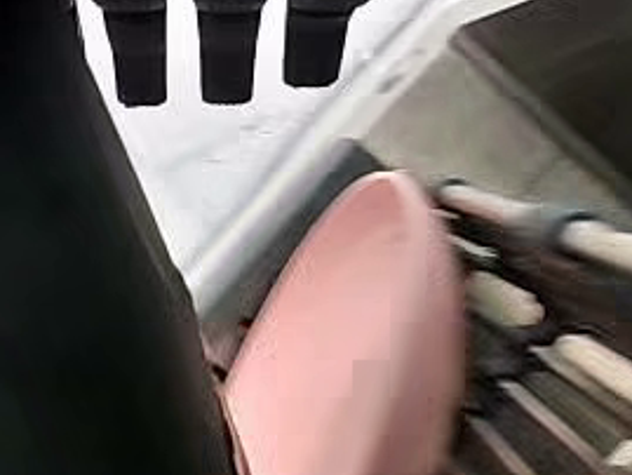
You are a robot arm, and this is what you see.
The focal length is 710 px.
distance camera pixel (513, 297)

Around 22.0cm.

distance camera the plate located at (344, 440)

Around 17.0cm.

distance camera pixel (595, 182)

Around 35.3cm.

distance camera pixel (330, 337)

Around 29.5cm.

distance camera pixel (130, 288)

Around 6.5cm.

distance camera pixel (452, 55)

Around 33.5cm.

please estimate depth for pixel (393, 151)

It's 34.4cm away.

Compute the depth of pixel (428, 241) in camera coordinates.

It's 18.1cm away.

